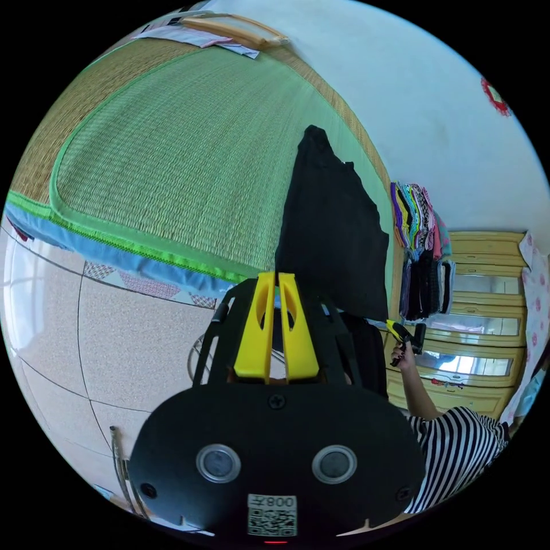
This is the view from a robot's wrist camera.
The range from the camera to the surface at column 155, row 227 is 16.4 cm.
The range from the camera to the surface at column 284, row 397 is 4.8 cm.
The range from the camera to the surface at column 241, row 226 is 24.5 cm.
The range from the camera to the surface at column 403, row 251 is 123.3 cm.
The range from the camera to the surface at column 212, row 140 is 20.2 cm.
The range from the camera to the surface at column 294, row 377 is 6.1 cm.
